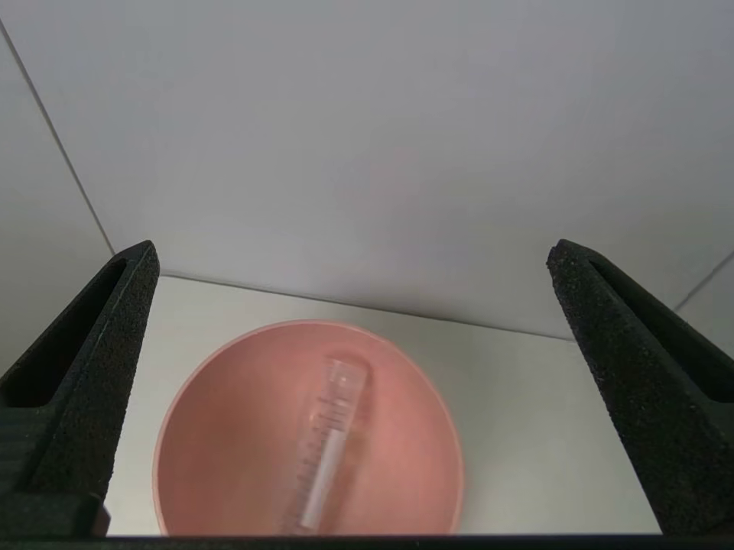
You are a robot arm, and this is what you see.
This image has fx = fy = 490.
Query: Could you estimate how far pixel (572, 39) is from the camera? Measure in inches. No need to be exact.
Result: 8 in
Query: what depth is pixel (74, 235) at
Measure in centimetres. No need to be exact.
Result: 35 cm
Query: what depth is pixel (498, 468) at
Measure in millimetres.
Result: 319 mm
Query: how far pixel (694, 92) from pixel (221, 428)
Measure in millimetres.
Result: 285 mm
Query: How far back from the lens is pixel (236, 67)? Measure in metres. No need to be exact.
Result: 0.24 m
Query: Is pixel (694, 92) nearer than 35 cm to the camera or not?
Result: Yes
